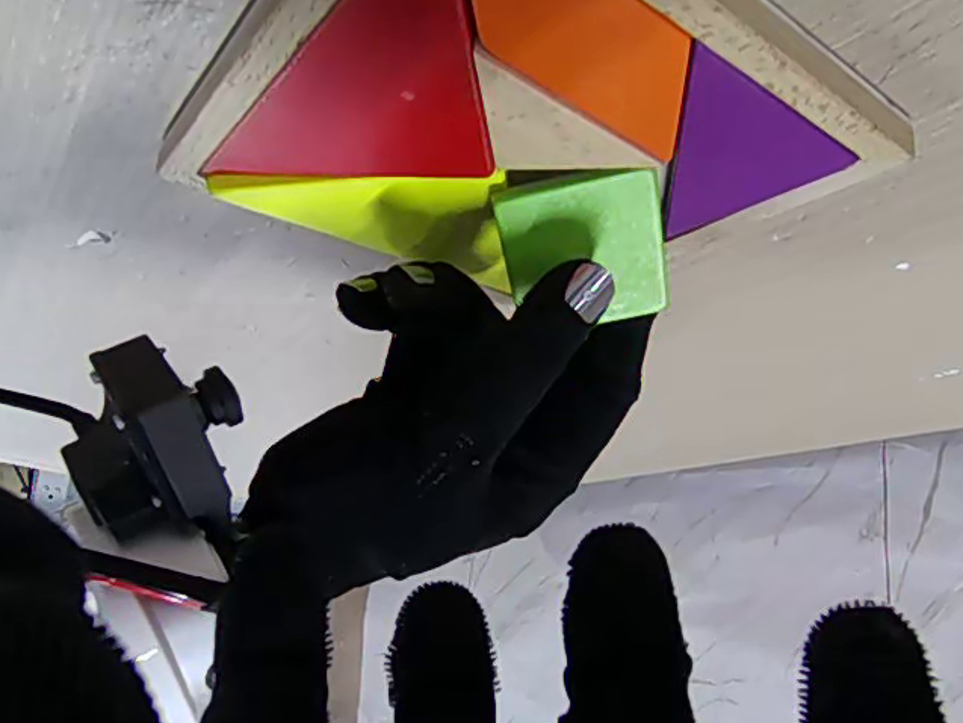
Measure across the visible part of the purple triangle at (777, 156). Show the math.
True size ~ 4.7 cm
Endpoints: (679, 140), (843, 167)
Size in the image = sqrt((843 - 679)**2 + (167 - 140)**2) = 166 px
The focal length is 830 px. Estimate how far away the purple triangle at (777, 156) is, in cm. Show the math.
Depth = focal length * true size / size in the image = 830 * 4.7 / 166 = 23.5 cm
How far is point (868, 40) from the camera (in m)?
0.20
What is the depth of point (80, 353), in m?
0.49
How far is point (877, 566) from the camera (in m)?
0.58
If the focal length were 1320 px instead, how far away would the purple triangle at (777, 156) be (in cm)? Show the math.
Depth = focal length * true size / size in the image = 1320 * 4.7 / 166 = 37.4 cm
